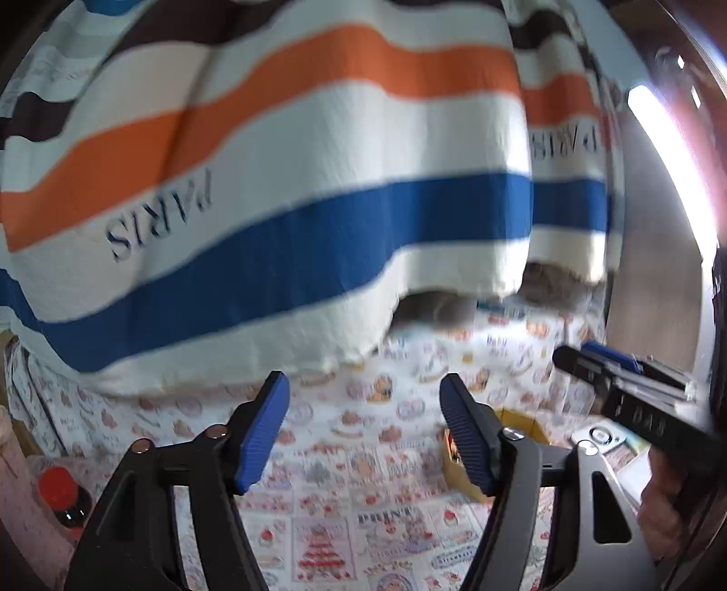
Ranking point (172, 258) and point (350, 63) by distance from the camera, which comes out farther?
point (172, 258)
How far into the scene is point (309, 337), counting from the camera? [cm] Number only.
18.2
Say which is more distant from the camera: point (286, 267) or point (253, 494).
point (253, 494)
